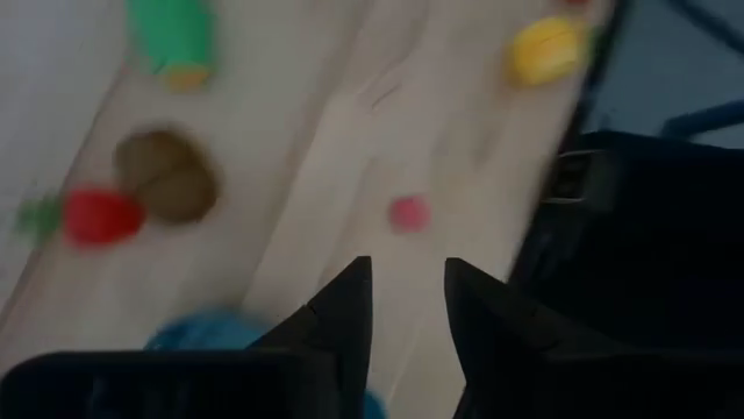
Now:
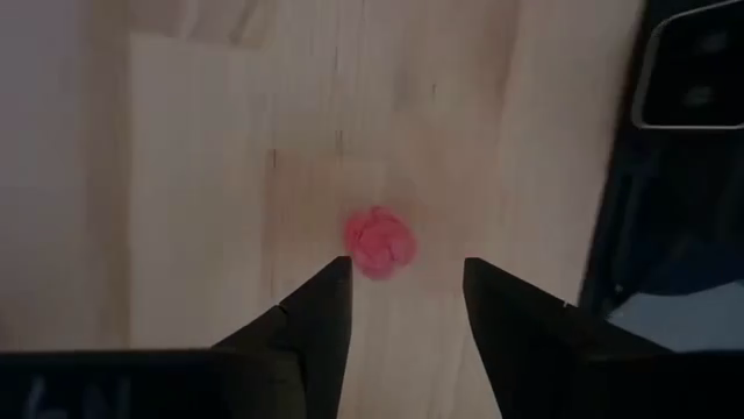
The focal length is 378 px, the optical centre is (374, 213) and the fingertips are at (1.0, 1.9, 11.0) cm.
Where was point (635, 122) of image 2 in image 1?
[548, 195]
